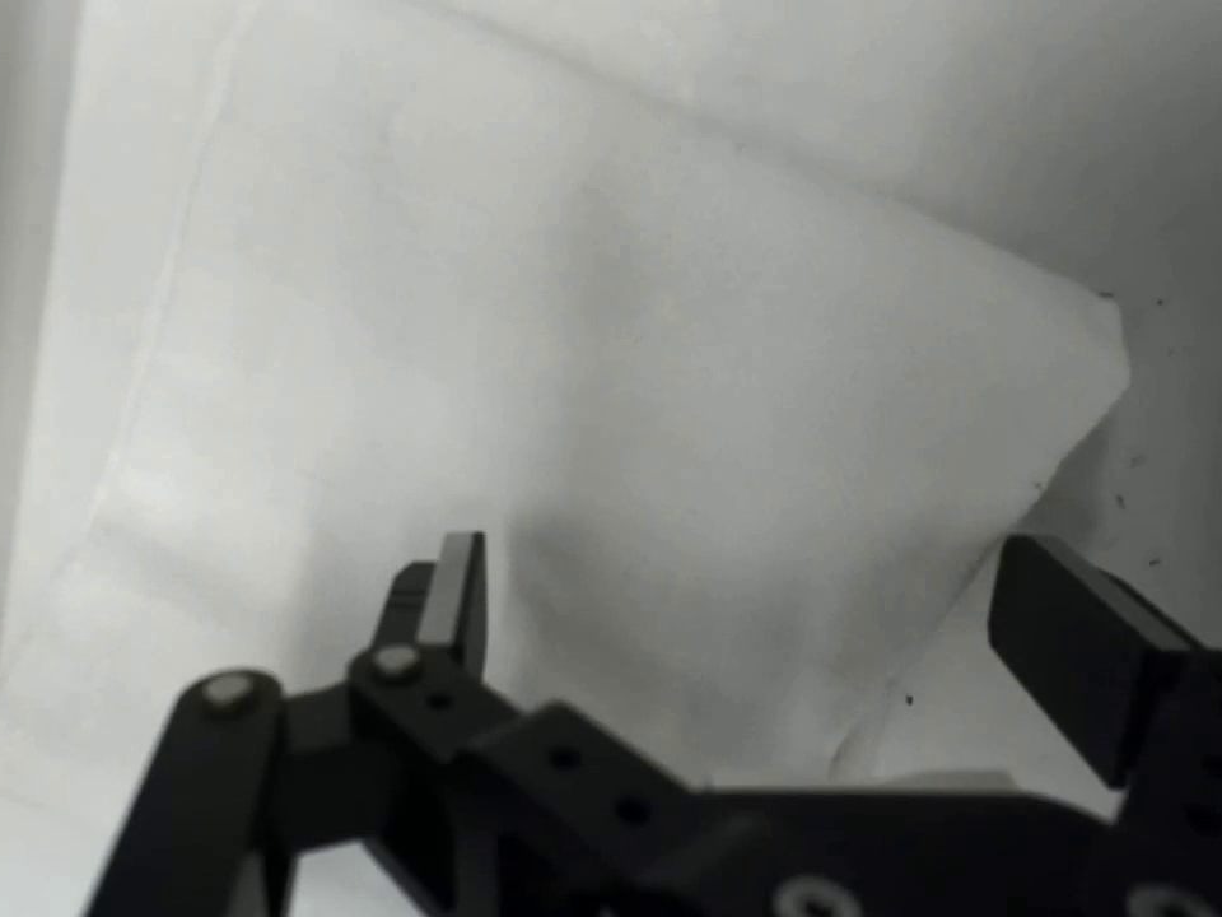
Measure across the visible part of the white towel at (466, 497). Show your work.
Physical size ≈ 14.4 cm
Edges: (142, 373), (898, 663)
Size in the image = √((898 - 142)² + (663 - 373)²) = 810 px
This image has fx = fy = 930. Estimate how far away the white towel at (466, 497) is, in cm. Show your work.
Distance from the camera = focal length · physical size / size in the image = 930 · 14.4 / 810 = 16.5 cm
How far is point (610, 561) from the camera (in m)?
0.164
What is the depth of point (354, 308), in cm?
16.4
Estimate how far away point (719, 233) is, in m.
0.150
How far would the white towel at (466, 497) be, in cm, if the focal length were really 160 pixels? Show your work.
Distance from the camera = focal length · physical size / size in the image = 160 · 14.4 / 810 = 2.8 cm
